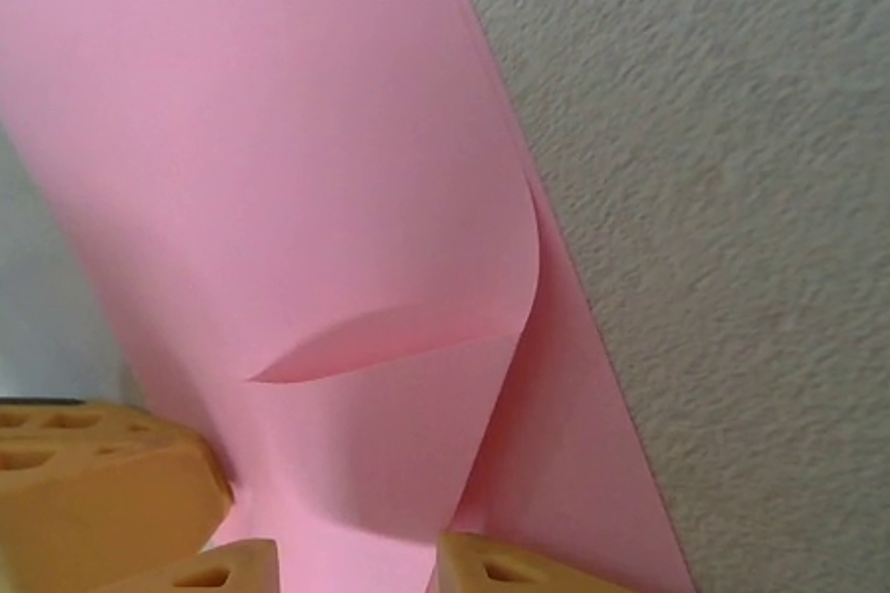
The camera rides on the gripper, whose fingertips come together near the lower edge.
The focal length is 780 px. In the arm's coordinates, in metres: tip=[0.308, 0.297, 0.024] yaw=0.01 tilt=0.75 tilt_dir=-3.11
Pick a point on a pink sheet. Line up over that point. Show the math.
Pink sheet: pixel (211, 14)
Spot straight below the gripper: (412, 527)
Gap right in the picture ≈ -0.032 m
Gap up in the picture ≈ 0.060 m
Picture right, in the arm's axes = (cos(yaw), sin(yaw)) = (cos(0.01), sin(0.01)) = (1.000, 0.010)
Picture up, in the arm's axes = (-sin(yaw), cos(yaw)) = (-0.010, 1.000)
Move = gap right × picture right + gap up × picture up = -0.032 × (1.000, 0.010) + 0.060 × (-0.010, 1.000) = (-0.033, 0.060) m
Goal = tip + move = (0.308, 0.297) + (-0.033, 0.060) = (0.275, 0.357) m
Length of the move = √((-0.033)² + 0.060²) = 0.068 m
Lined up before moving (within 0.02 m)? 0.068 ≥ 0.02, so no
